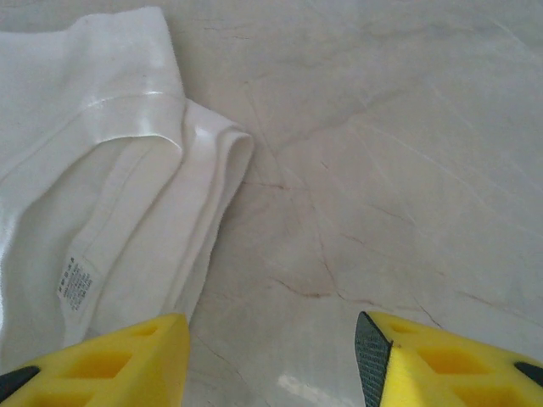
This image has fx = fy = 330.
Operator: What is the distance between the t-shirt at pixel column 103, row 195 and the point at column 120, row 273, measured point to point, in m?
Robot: Approximately 0.044 m
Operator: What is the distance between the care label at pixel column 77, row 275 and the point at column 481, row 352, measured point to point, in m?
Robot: Approximately 0.181 m
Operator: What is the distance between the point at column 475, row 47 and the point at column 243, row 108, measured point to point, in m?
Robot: Approximately 0.106 m
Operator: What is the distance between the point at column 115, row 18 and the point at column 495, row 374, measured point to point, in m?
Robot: Approximately 0.213 m
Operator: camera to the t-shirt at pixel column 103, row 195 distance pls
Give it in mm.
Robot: Approximately 182 mm
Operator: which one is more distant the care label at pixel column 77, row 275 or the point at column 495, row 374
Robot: The care label at pixel column 77, row 275
